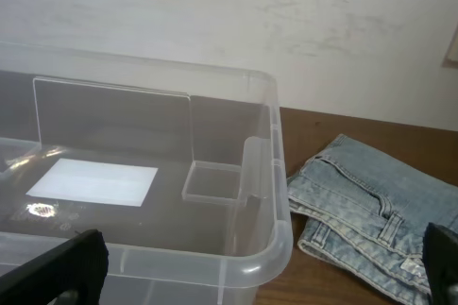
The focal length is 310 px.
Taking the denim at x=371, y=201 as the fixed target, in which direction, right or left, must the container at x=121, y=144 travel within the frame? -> right
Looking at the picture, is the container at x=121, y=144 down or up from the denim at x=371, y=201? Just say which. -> up
